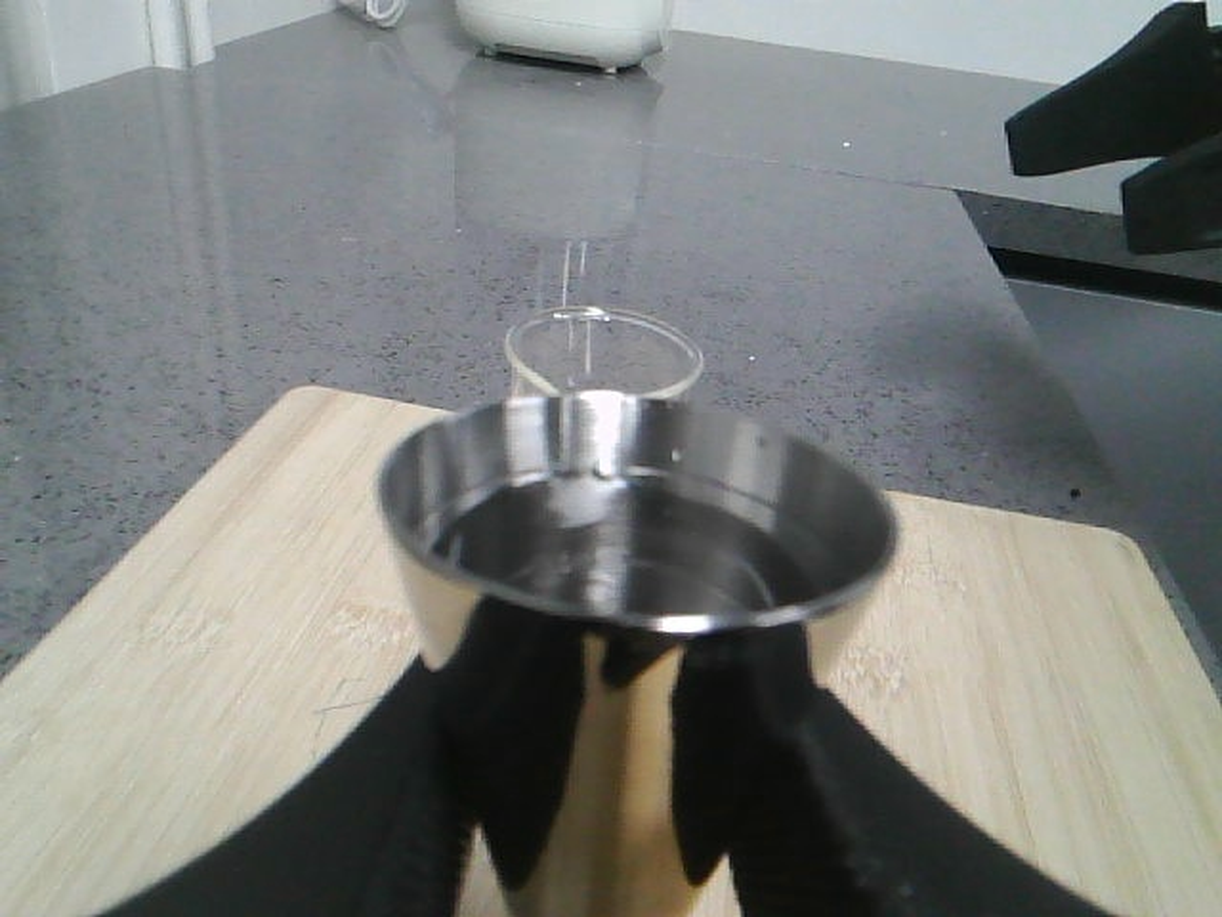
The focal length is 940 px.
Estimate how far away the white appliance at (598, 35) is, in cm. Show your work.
Actual span ≈ 18.8 cm
Opposite edges: (472, 35), (667, 35)
Apparent span = 667 − 472 = 195 px
Distance from the camera = focal length × actual span ÷ apparent span = 940 × 18.8 ÷ 195 = 90.6 cm
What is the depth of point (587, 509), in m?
0.11
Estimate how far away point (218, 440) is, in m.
0.32
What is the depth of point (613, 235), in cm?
53.6
